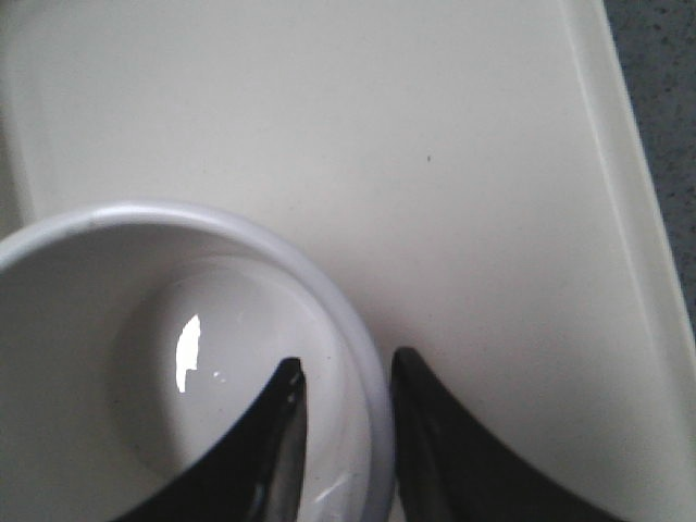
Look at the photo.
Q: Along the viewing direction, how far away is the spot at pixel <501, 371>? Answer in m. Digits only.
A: 0.190
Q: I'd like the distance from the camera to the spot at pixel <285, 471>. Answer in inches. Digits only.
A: 3.2
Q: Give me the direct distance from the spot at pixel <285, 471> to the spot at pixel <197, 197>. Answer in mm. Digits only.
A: 126
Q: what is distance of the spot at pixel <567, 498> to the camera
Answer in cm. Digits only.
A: 6.4
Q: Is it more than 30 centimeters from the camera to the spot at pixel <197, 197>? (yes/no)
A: no
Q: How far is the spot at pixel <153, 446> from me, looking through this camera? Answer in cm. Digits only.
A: 16.9
